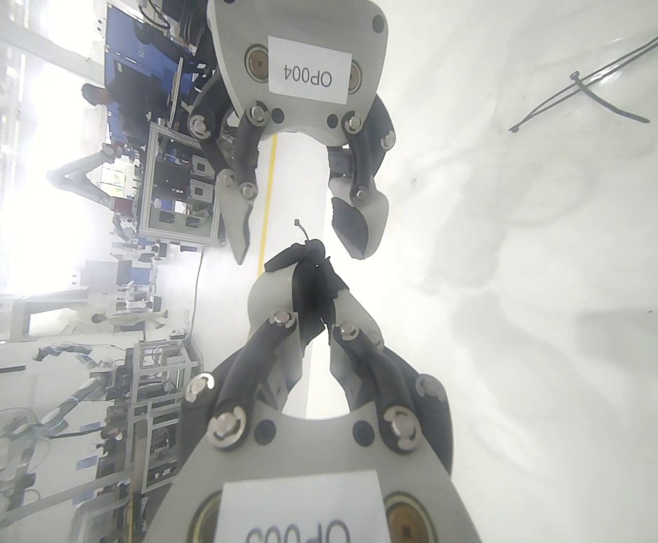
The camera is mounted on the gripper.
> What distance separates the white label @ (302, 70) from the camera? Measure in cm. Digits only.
9.6
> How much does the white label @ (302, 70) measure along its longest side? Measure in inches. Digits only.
1.4
